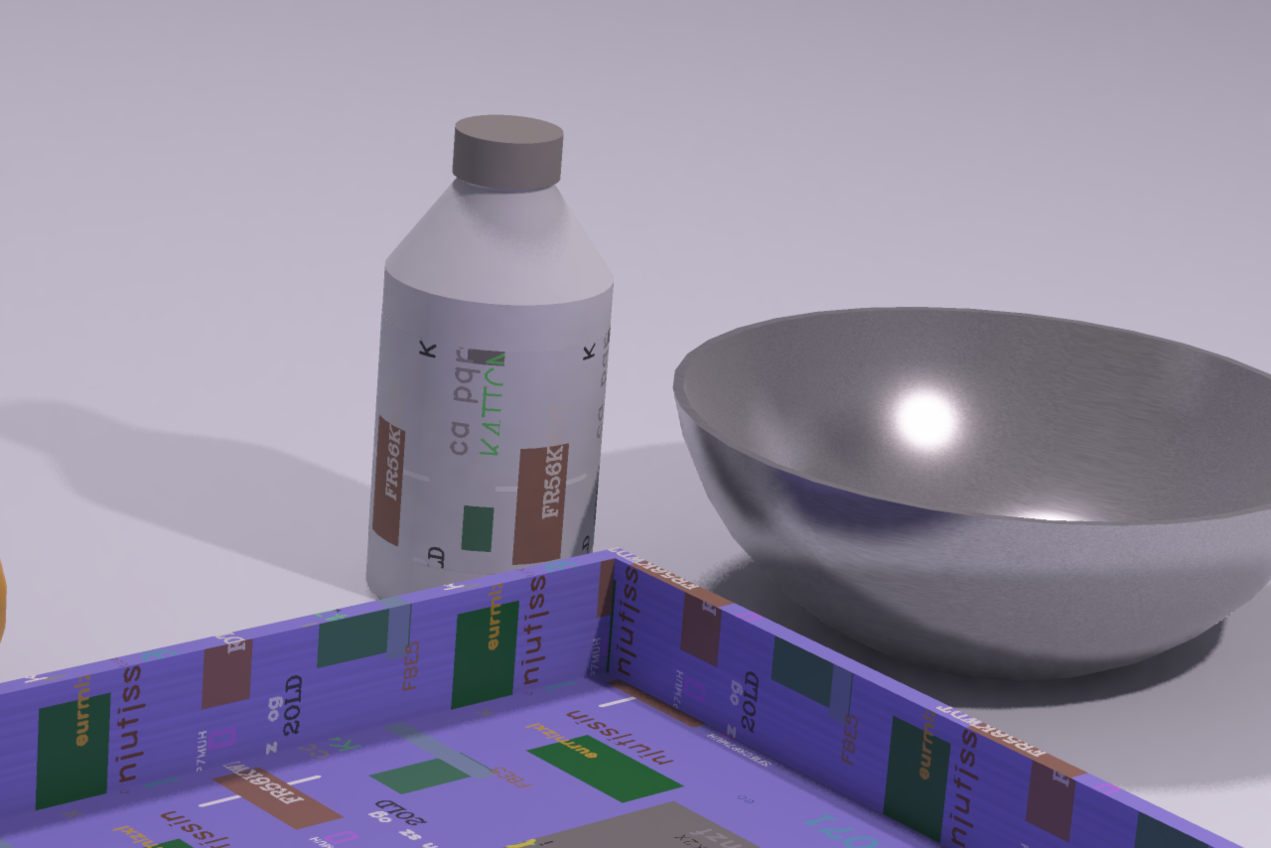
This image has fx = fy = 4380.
Prompt: What's the distance to the spot at pixel (441, 813) from the camera position? A rough figure will do.
Response: about 43in

Prompt: does the spot at pixel (556, 633) sit closer to the lens than the spot at pixel (101, 276) does
Response: yes

Prompt: Is the bottle at (490, 371) nearer than 25in to the camera or not?
Response: no

Prompt: Calculate the distance from the bowl at (993, 453) to the bottle at (490, 371). A rough figure will do.
Response: about 7in

Prompt: is the bowl at (993, 453) nearer to camera compared to the spot at pixel (956, 302)
Response: yes

Prompt: From where this photo was taken, how far away is the spot at pixel (425, 809)? A rough figure will do.
Response: about 43in

Prompt: Range to the spot at pixel (494, 718)? A rough figure will do.
Response: about 45in

